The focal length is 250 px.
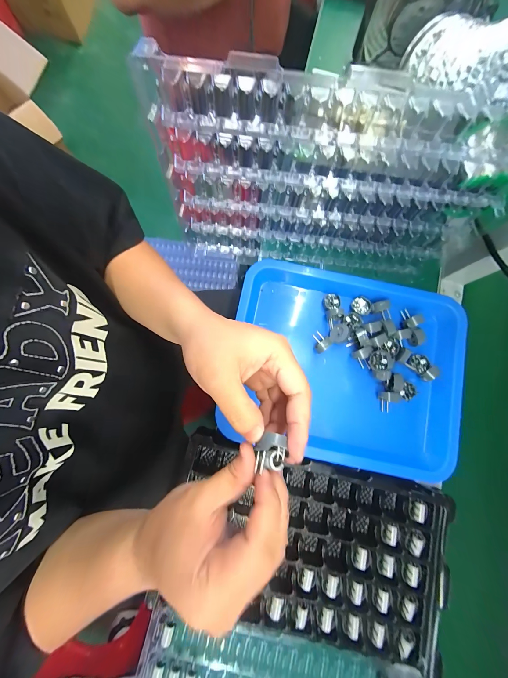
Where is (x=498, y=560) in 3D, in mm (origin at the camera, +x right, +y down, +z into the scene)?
(498, 447, 504)

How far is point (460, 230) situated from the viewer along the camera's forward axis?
1.043 feet

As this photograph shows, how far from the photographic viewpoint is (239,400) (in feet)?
0.611

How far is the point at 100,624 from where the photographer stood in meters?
0.781

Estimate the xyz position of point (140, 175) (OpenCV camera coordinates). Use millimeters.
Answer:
(-758, -1099, 1682)

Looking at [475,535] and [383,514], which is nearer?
[383,514]

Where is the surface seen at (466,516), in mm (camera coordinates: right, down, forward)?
(484, 402, 565)

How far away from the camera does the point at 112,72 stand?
4.668 ft

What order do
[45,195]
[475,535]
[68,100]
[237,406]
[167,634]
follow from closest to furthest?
[237,406] < [45,195] < [167,634] < [475,535] < [68,100]

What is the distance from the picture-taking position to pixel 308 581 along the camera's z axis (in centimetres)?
31.9

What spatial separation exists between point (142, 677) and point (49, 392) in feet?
1.246

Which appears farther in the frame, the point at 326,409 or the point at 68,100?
the point at 68,100

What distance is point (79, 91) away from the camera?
1436mm

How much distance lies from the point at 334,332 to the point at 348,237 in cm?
13.4

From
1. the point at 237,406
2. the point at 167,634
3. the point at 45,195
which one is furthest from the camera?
the point at 167,634

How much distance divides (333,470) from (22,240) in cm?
40.3

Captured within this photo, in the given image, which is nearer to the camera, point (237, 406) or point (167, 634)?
point (237, 406)

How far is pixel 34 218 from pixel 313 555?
47.6cm

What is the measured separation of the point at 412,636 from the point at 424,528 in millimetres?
123

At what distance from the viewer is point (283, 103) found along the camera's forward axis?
211 millimetres

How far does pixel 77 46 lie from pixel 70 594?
228.1 centimetres

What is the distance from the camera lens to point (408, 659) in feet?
0.985

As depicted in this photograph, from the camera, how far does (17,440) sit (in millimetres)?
211
